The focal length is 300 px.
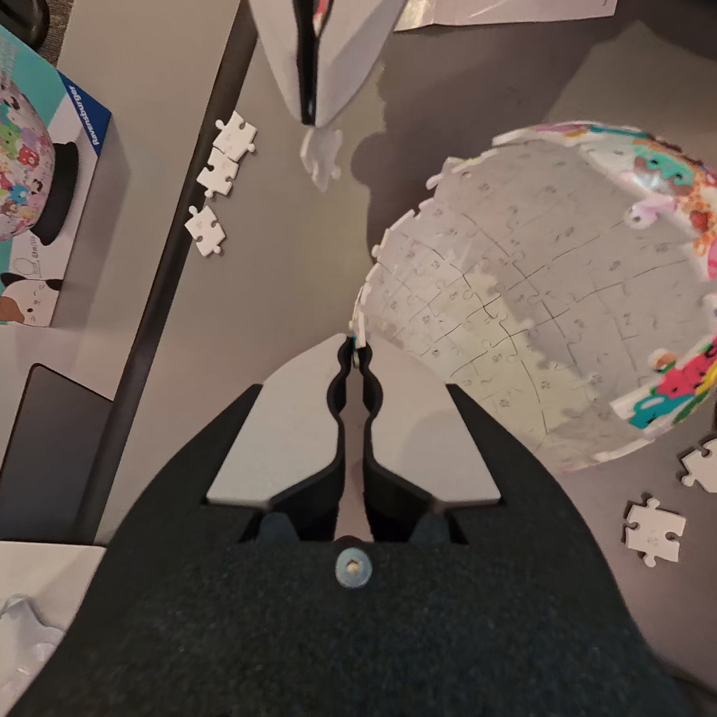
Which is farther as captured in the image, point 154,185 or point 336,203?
point 154,185

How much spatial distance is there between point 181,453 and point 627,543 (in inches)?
9.77

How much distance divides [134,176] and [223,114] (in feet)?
0.296

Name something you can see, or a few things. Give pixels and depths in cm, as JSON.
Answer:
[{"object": "puzzle box", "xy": [42, 186], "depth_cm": 22.8}, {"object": "dark mat", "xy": [63, 456], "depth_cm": 26.8}, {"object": "half-built puzzle ball", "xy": [543, 302], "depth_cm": 12.9}]

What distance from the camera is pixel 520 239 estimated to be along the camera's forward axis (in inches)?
4.75

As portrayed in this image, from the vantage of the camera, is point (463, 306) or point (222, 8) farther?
point (222, 8)

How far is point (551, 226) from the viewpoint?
0.105 meters

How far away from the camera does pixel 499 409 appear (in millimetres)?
149

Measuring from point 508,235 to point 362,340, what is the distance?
7.4 centimetres

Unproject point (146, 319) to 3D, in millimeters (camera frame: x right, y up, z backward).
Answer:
(-174, 32, -248)

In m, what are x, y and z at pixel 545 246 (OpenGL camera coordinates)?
(0.071, 0.042, -0.114)

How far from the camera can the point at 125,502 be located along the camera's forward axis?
256mm

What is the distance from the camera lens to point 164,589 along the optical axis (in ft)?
0.153

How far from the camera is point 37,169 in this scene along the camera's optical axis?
22.2 centimetres

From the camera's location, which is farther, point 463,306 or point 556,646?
point 463,306

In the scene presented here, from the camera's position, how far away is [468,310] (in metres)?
0.169

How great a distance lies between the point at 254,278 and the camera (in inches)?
9.00

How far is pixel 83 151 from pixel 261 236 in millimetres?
167
